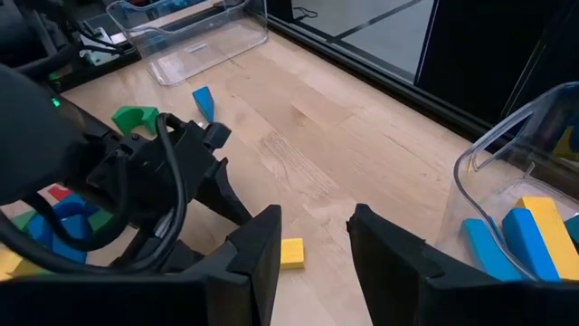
<question>Please give the three-axis offset from the jaws to the long blue block @ x=526, y=244.
(a) left 175 mm, down 85 mm and forward 99 mm (b) left 175 mm, up 85 mm and forward 99 mm (c) right 175 mm, down 85 mm and forward 99 mm (d) right 175 mm, up 85 mm and forward 99 mm</question>
<answer>c</answer>
<question>how far sideways is the yellow block @ x=292, y=244 from the tool tip
A rough figure will do.</question>
<answer>left 10 mm</answer>
<question>Suppose you drive the end effector forward by 180 mm. Would you still come up short of the yellow block @ x=292, y=244?
(a) No (b) Yes</question>
<answer>a</answer>
